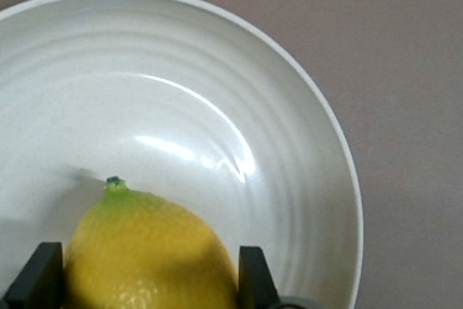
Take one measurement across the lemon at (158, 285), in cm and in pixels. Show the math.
True size ≈ 5.2 cm
Opposite edges: (67, 285), (237, 285)
Size in the image = 237 - 67 = 170 px
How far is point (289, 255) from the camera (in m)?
0.206
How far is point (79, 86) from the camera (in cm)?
18.0
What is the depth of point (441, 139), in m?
0.249
